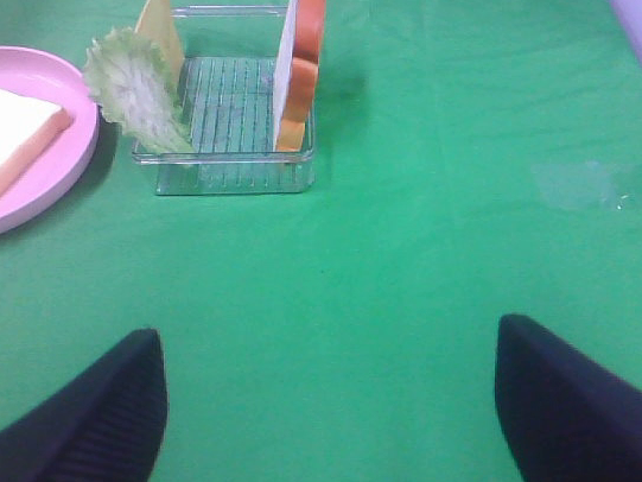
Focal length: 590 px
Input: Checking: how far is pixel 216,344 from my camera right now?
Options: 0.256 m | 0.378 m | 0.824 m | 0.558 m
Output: 0.378 m
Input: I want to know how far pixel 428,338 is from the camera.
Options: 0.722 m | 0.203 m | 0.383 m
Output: 0.383 m
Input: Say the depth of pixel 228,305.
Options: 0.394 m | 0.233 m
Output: 0.394 m
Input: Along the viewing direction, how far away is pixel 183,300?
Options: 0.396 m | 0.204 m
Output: 0.396 m
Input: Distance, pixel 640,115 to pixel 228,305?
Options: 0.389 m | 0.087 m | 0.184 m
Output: 0.389 m
